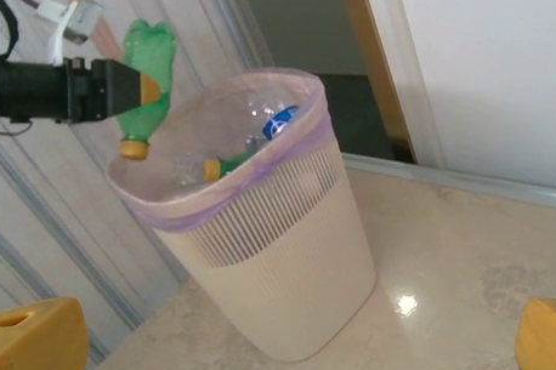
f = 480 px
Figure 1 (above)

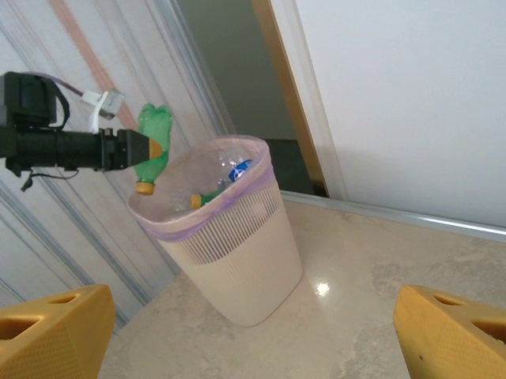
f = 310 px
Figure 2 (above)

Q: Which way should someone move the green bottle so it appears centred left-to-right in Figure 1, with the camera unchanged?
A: right
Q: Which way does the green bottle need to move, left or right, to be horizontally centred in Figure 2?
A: right
